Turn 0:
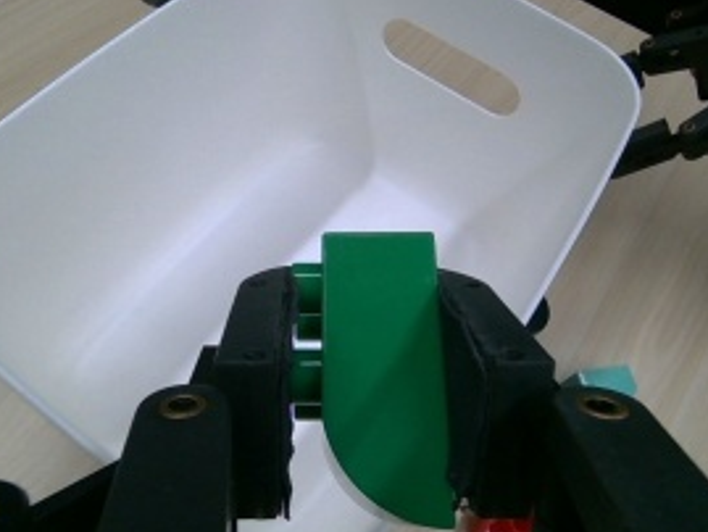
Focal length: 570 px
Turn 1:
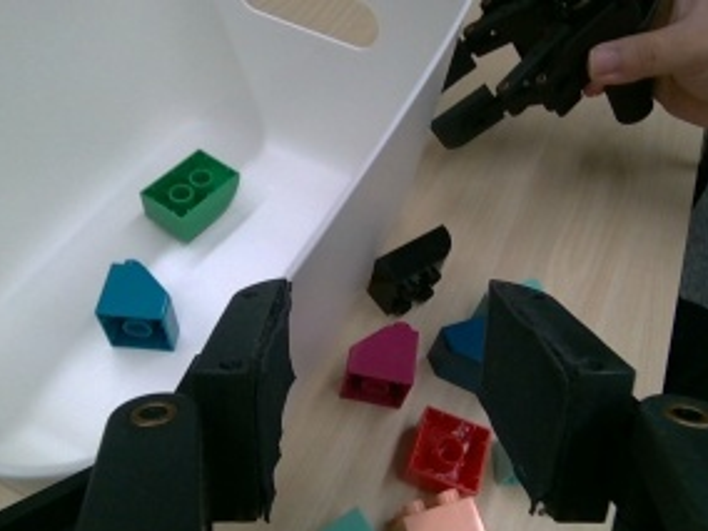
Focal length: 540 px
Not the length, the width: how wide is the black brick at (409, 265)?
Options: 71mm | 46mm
46mm
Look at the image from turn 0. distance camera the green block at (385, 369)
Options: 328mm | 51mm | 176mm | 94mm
94mm
